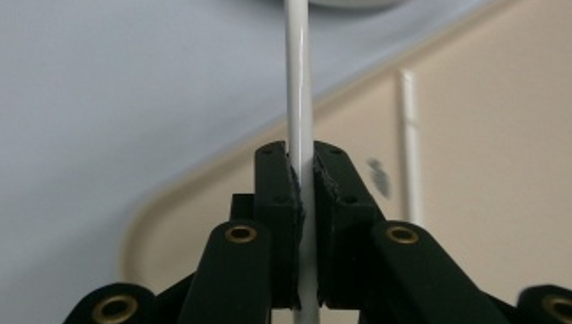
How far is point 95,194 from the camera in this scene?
171 mm

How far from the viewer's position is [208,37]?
0.713 feet

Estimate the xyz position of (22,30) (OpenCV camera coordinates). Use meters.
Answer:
(-0.146, -0.072, 0.199)

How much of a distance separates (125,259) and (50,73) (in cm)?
11.2

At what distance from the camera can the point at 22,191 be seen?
166 mm

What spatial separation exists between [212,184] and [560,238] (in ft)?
0.58

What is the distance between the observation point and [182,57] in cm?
20.9

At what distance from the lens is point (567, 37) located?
10.35 inches

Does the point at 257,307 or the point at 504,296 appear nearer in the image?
the point at 257,307

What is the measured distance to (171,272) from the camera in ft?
0.53

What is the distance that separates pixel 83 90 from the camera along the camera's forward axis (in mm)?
191

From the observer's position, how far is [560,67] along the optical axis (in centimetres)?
25.0

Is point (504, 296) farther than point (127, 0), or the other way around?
point (127, 0)

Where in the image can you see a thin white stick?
(298, 71)

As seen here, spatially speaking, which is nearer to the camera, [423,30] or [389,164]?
[389,164]

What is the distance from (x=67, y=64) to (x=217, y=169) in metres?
0.10

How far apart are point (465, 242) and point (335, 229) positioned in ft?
0.47

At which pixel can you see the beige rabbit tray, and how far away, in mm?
(525, 159), 216 mm

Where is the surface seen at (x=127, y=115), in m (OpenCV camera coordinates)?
(-0.081, -0.024, 0.189)
